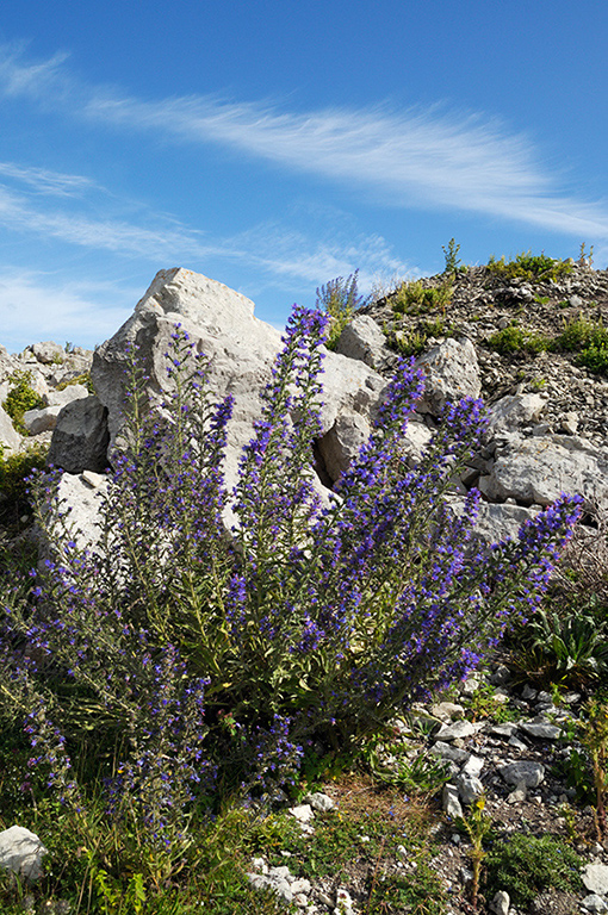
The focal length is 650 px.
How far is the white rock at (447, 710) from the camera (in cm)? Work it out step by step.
Edge pixels: (430, 711), (464, 710)
Actual size ≈ 29.3 cm
Apparent size = √((464 - 430)² + (711 - 710)²) = 34 px
Depth = focal length × actual size / apparent size = 650 × 29.3 / 34 = 560.1 cm
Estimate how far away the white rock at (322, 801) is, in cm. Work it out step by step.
Edge pixels: (306, 796), (335, 809)
Actual size ≈ 21.4 cm
Apparent size = √((335 - 306)² + (809 - 796)²) = 32 px
Depth = focal length × actual size / apparent size = 650 × 21.4 / 32 = 434.7 cm
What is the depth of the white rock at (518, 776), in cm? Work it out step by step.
Edge pixels: (499, 773), (544, 770)
Actual size ≈ 33.7 cm
Apparent size = √((544 - 499)² + (773 - 770)²) = 45 px
Depth = focal length × actual size / apparent size = 650 × 33.7 / 45 = 486.8 cm
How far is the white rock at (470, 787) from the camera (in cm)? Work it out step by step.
Edge pixels: (466, 774), (466, 806)
Actual size ≈ 22.5 cm
Apparent size = 806 - 774 = 32 px
Depth = focal length × actual size / apparent size = 650 × 22.5 / 32 = 457.0 cm
